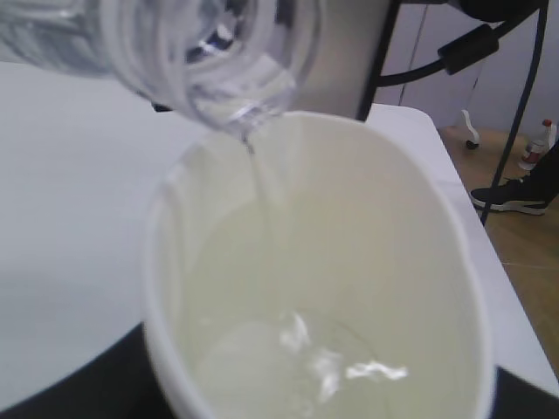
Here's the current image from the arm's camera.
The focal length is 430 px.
Estimate depth: the spot at pixel column 414, row 23.
A) 1.0 m
B) 1.8 m
C) 3.2 m
D) 5.8 m
-> B
Estimate depth: the spot at pixel column 500, row 125.
A) 2.3 m
B) 1.1 m
C) 4.6 m
-> A
Estimate depth: the spot at pixel column 500, row 243.
A) 3.0 m
B) 1.6 m
-> B
Estimate depth: the spot at pixel column 63, row 106.
A) 0.5 m
B) 0.9 m
-> A
